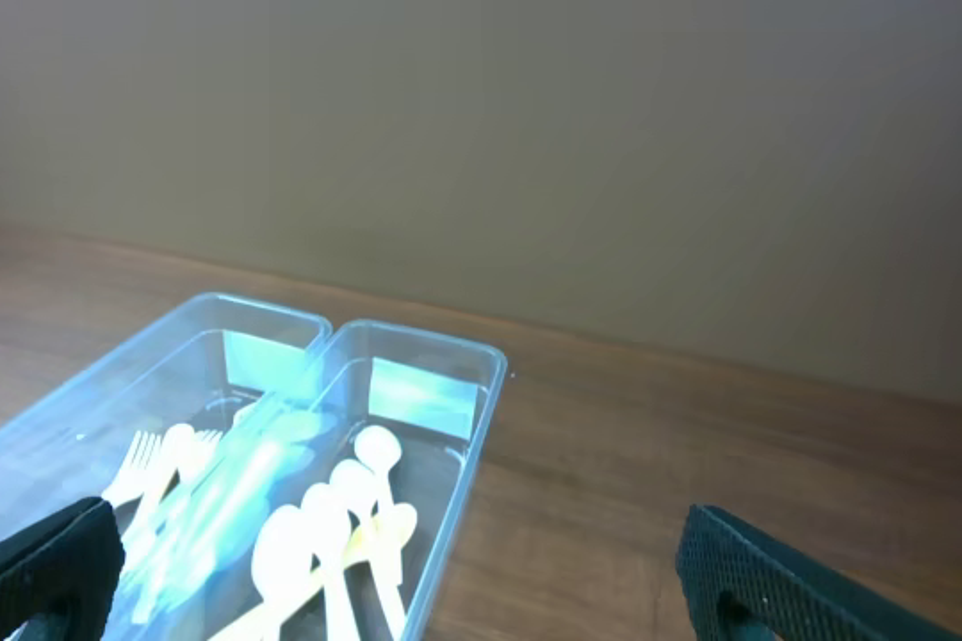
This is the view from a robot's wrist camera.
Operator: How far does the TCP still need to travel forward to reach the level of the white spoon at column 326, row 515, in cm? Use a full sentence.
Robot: In the gripper's forward direction, the gap from the tips to the white spoon at column 326, row 515 measures 22.3 centimeters.
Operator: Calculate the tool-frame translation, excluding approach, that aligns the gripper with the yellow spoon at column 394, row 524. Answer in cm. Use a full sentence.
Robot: Aligning the claw with the yellow spoon at column 394, row 524 in the end effector's frame takes 0.5 centimeters to the left and 21.5 centimeters down.
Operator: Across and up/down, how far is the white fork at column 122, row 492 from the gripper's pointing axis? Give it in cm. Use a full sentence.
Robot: The in-plane displacement from the gripper axis to the white fork at column 122, row 492 amounts to 20.6 centimeters to the left and 22.1 centimeters down.
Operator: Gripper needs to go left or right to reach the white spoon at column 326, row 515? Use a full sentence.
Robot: To reach the white spoon at column 326, row 515, the hand has to go left.
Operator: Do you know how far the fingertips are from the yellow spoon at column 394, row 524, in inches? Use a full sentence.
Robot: Measured at the fingertips, my distance to the yellow spoon at column 394, row 524 is 12.2 inches.
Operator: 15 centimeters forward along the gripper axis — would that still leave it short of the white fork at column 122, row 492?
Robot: yes
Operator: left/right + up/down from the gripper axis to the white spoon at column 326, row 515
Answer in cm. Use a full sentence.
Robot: The alignment correction needed for the white spoon at column 326, row 515 in gripper coordinates is 5.0 centimeters to the left and 20.8 centimeters down.
